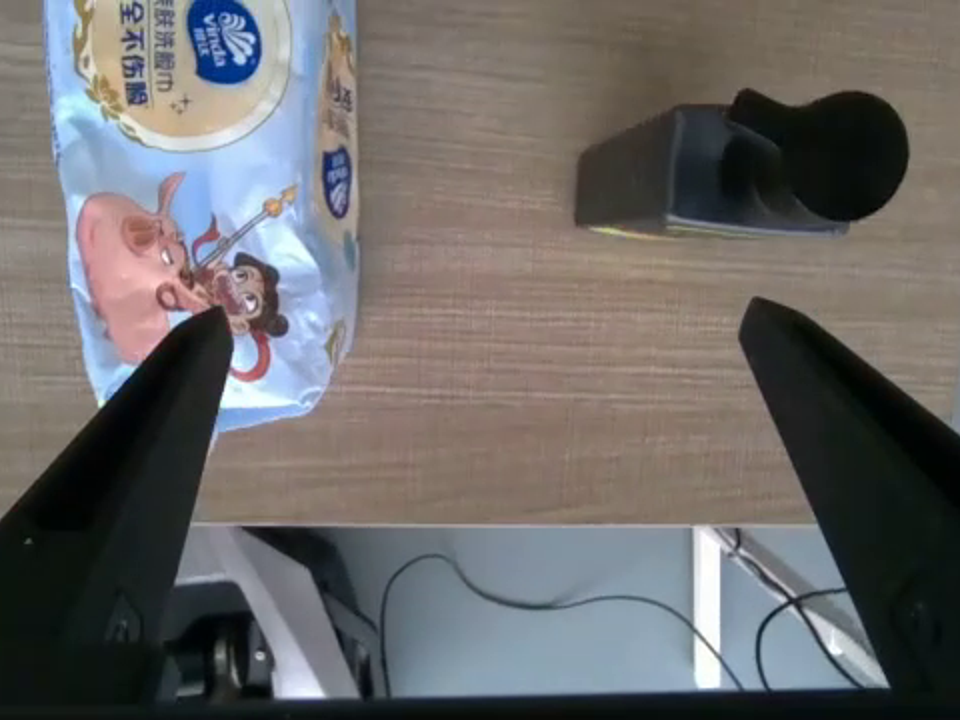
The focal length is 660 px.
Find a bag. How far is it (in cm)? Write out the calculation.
Location: (205, 91)
Opposite edges: (69, 216), (357, 216)
Apparent size = 357 - 69 = 288 px
Actual size: about 8.0 cm
Distance from the camera = focal length * actual size / apparent size = 660 * 8.0 / 288 = 18.3 cm
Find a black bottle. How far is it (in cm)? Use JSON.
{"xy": [751, 169], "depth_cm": 18.1}
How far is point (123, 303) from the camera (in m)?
0.178
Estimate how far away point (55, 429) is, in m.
0.291
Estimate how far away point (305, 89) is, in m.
0.174
